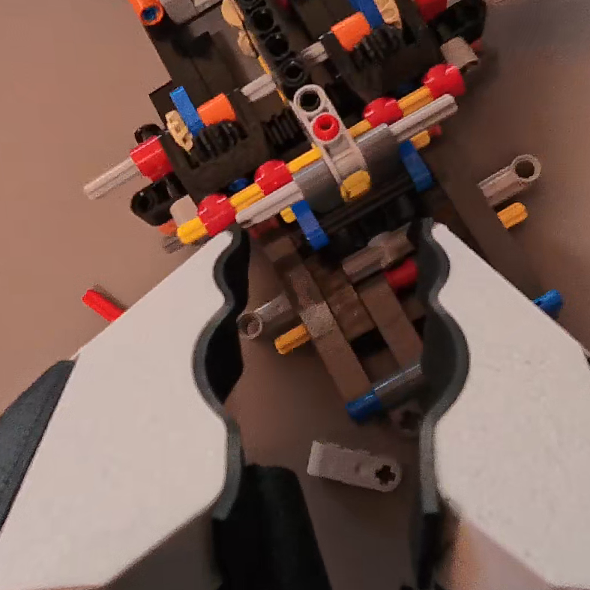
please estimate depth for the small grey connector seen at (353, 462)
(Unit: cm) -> 14.6 cm
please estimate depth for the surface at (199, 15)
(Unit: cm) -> 17.5 cm
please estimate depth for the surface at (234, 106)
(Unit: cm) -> 15.0 cm
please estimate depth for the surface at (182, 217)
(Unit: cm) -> 15.0 cm
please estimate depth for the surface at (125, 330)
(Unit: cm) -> 10.0 cm
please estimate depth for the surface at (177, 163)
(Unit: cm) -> 14.9 cm
